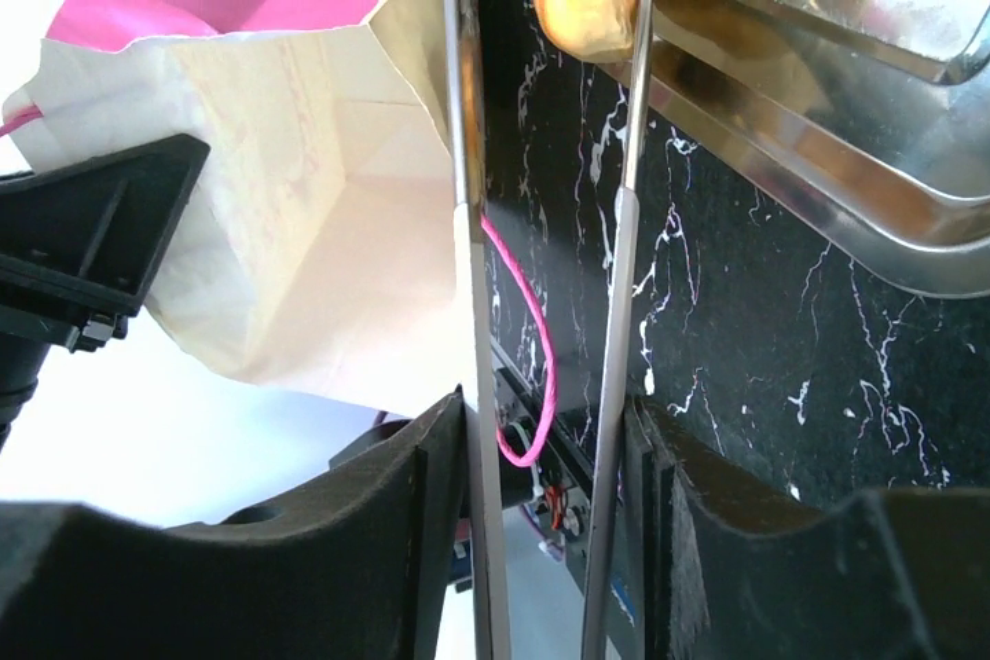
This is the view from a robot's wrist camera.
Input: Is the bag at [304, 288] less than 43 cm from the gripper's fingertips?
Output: Yes
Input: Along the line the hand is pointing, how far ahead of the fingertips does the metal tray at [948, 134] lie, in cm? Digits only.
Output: 3.6
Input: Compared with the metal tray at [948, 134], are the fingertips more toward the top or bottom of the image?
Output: Bottom
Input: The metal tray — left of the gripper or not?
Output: No
